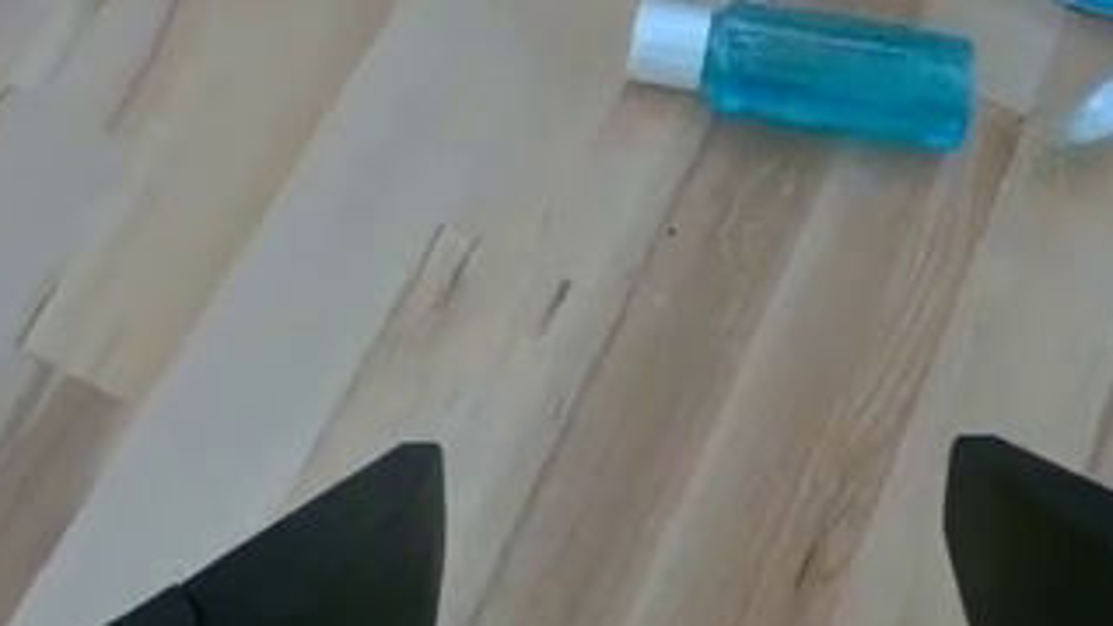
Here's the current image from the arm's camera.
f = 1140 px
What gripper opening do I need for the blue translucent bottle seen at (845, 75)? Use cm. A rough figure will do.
3
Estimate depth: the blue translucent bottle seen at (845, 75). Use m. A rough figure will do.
0.30
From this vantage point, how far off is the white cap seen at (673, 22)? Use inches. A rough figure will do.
12
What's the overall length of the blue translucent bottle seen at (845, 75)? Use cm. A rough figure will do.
9
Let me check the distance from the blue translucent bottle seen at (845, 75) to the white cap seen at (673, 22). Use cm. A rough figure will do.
5
